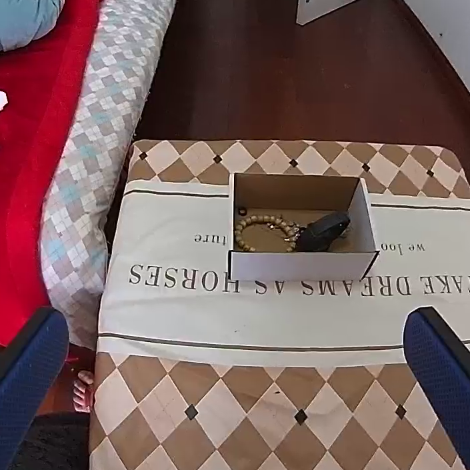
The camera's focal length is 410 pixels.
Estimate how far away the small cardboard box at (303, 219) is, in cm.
55.2
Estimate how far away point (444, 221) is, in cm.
58.0
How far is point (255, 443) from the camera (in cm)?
38.0
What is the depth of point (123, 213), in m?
0.577
